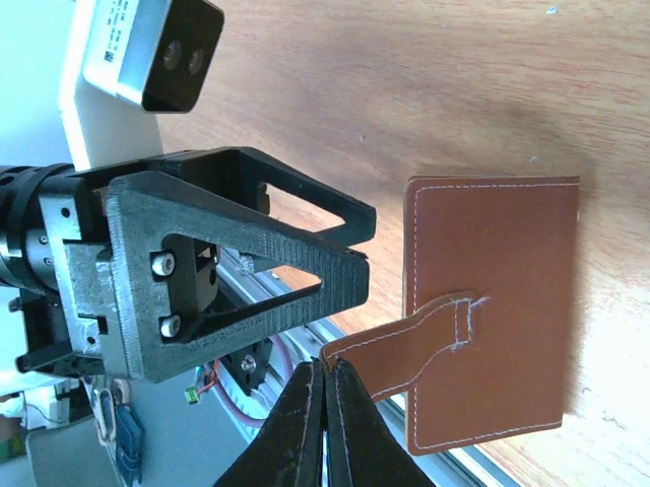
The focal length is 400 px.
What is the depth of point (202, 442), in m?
0.443
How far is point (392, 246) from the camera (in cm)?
23.7
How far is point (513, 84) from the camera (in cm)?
17.9
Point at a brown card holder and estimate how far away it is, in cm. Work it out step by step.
Pixel: (477, 359)
Edge pixels: (440, 450), (454, 177)
Size in pixels = sqrt((454 - 440)^2 + (450 - 177)^2) = 273 px
Real size: about 10.4 cm
Depth = focal length * real size / size in pixels = 400 * 10.4 / 273 = 15.2 cm
